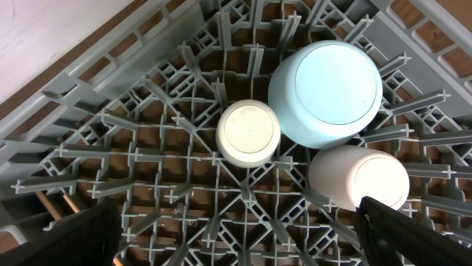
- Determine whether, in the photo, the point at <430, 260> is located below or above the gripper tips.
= below
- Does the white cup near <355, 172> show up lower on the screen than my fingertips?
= no
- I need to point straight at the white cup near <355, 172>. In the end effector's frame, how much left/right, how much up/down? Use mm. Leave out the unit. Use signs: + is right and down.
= (111, 54)
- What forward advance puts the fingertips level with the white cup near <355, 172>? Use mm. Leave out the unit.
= 114
